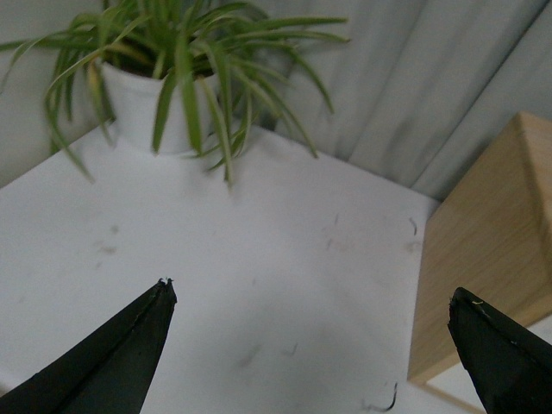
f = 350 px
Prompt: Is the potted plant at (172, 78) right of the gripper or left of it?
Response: left

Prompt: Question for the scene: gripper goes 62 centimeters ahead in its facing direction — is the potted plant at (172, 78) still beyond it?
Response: no

